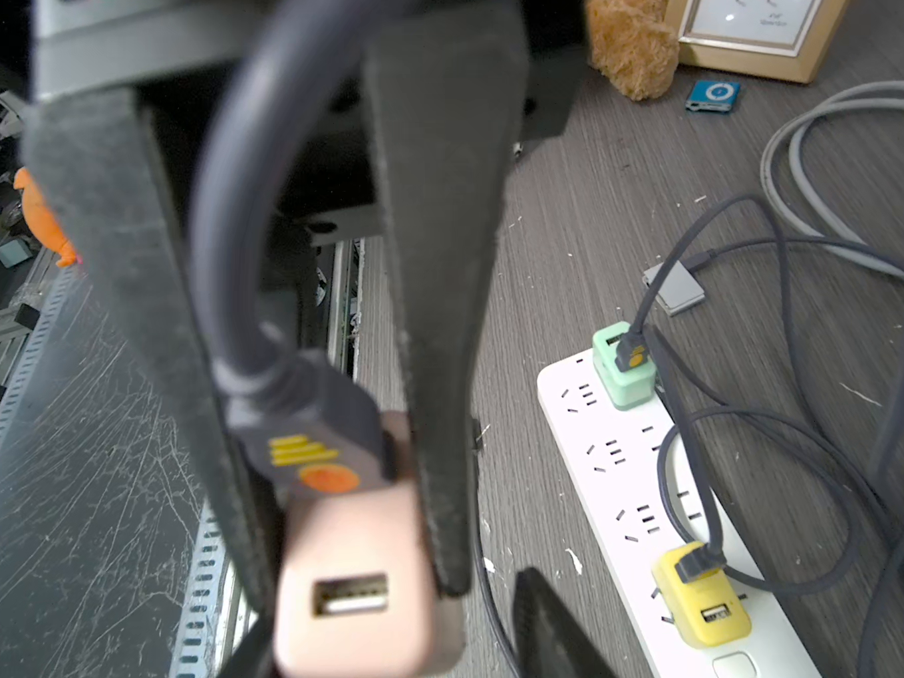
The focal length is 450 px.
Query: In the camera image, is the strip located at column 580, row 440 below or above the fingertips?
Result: above
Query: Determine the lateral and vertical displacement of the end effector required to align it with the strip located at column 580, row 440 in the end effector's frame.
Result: 10.9 centimeters right and 11.5 centimeters down
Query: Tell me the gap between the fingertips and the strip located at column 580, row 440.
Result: around 24.5 centimeters
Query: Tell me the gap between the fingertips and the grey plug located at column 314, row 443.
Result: around 4.9 centimeters
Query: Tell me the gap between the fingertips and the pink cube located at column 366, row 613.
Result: around 2.9 centimeters
